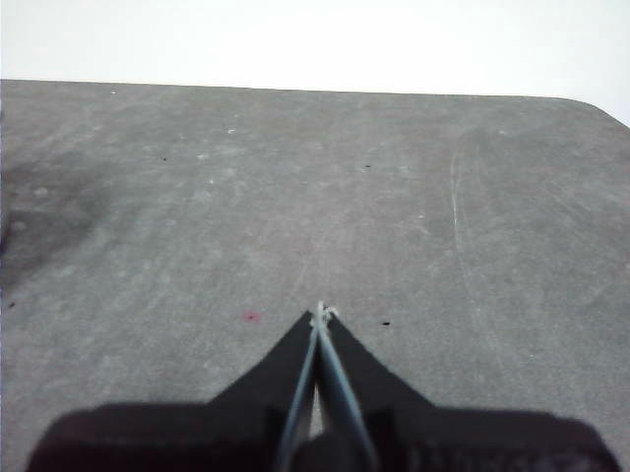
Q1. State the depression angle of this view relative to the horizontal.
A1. 34 deg

